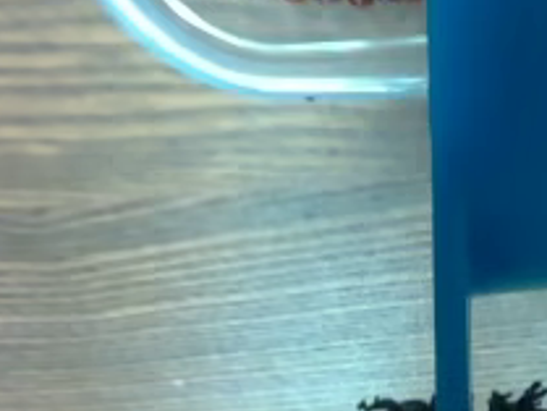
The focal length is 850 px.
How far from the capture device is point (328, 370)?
11.53 inches

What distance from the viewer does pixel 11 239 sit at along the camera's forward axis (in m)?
0.293

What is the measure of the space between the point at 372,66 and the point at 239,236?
0.116 m

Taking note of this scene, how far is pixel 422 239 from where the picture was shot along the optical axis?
0.868 feet

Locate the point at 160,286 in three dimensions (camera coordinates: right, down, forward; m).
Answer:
(-0.034, 0.025, 0.291)

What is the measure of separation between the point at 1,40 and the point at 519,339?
18.0 cm

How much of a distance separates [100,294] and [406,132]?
0.376 ft

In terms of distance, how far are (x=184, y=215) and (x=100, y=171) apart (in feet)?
0.091

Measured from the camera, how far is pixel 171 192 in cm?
27.5

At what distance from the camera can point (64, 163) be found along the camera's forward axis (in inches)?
10.92

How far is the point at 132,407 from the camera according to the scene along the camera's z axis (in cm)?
31.5

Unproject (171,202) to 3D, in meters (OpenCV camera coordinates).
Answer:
(-0.029, -0.001, 0.276)

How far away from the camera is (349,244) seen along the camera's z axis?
270 mm

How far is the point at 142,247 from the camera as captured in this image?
0.936ft

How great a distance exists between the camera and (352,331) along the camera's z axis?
284 mm

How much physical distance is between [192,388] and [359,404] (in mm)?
57

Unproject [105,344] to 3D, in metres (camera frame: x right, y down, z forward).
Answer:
(-0.052, 0.045, 0.305)

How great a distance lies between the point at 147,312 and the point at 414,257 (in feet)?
0.293
